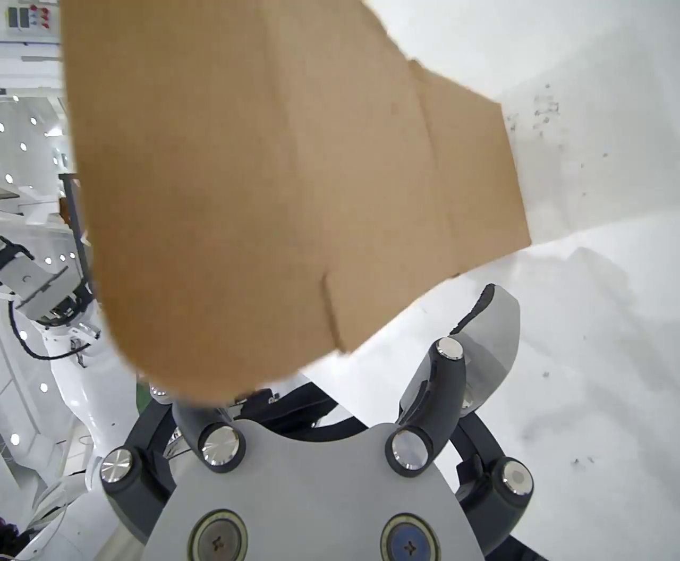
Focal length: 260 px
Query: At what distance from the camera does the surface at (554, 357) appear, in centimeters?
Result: 13.2 centimeters.
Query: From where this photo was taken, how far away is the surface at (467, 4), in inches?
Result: 5.0 inches.
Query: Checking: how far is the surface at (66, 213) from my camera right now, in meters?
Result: 0.923 meters.
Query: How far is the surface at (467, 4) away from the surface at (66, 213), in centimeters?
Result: 134.5 centimeters.
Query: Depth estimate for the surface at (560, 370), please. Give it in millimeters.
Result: 131 millimeters.
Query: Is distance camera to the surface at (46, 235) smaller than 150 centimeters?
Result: No.
